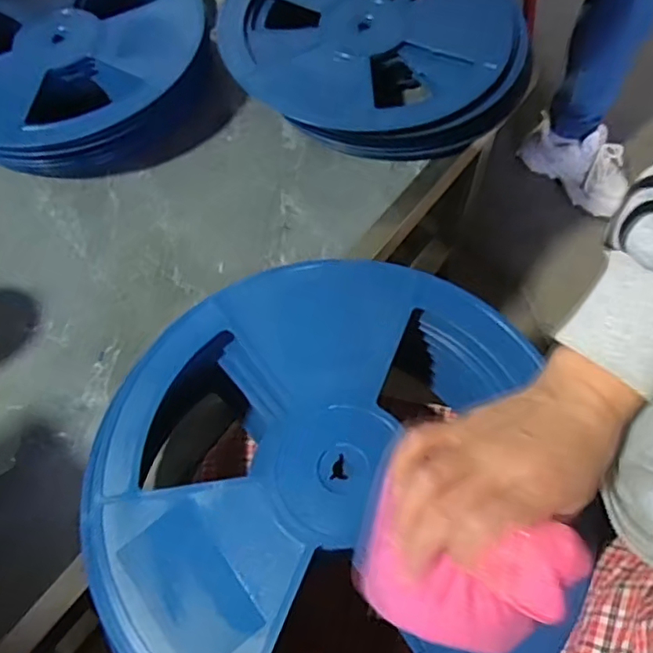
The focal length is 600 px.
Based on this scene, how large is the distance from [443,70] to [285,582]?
0.55 metres

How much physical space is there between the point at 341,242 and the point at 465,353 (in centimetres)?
24.1

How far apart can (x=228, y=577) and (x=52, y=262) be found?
42.0 cm

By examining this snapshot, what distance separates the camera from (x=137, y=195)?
0.68 meters

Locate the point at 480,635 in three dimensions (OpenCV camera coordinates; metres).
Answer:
(0.084, 0.169, 0.322)

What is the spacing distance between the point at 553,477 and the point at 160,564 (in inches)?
9.51

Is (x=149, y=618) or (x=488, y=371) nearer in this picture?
(x=149, y=618)

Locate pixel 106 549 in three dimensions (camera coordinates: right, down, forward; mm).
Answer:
(-141, 142, 376)

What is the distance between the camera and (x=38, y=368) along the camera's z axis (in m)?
0.58

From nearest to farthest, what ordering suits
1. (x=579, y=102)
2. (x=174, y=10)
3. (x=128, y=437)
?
(x=128, y=437) < (x=174, y=10) < (x=579, y=102)

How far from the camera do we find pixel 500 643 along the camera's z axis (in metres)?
0.32

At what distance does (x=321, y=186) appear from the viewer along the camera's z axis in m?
0.68

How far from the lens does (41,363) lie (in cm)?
58.4

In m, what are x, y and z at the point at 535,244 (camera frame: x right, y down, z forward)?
(0.400, -0.155, 1.170)

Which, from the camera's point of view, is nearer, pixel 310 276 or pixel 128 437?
pixel 128 437

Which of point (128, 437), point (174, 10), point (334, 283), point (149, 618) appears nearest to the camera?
point (149, 618)

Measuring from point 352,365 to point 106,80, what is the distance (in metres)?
0.47

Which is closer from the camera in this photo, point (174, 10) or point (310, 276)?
point (310, 276)

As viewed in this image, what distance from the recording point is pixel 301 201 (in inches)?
26.29

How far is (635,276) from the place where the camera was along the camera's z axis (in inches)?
13.24

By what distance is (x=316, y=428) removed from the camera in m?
0.41

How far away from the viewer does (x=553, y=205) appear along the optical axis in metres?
1.30
